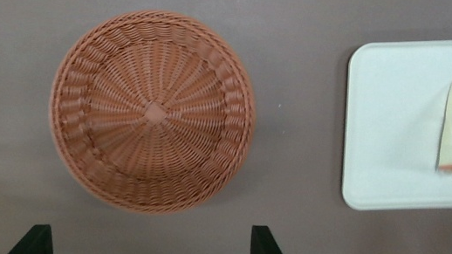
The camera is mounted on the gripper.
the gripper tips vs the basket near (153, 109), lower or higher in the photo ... Lower.
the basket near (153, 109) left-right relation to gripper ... Left.
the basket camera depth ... 21 inches.
